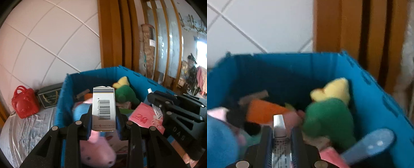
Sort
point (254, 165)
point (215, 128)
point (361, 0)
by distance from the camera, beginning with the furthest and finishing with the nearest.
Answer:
point (361, 0) → point (215, 128) → point (254, 165)

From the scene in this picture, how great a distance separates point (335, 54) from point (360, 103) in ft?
0.75

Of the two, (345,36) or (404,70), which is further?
(404,70)

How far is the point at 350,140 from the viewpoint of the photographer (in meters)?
0.36

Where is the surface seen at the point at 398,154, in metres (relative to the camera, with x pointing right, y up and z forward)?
(0.144, -0.108, 0.236)

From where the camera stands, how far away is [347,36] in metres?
0.74

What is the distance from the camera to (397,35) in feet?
2.62

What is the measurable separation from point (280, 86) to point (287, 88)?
0.93 inches

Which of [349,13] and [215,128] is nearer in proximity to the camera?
[215,128]

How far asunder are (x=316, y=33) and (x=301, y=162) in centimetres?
70.5

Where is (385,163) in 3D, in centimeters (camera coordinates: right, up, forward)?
(13.7, -13.7, 26.4)

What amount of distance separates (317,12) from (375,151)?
0.61 metres

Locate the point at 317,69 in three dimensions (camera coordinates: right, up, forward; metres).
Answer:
(0.022, 0.048, 0.591)

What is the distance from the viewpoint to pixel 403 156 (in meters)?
0.22

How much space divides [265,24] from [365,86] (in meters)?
0.57

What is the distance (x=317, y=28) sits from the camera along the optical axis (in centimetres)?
72.4

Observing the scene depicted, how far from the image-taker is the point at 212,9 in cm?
65.5

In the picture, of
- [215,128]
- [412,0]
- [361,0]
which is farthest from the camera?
[412,0]

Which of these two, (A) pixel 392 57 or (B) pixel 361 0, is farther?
(A) pixel 392 57

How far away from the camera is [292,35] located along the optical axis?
0.81m

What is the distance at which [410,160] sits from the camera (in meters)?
0.21

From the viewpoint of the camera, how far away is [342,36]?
750mm

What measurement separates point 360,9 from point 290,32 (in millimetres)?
344
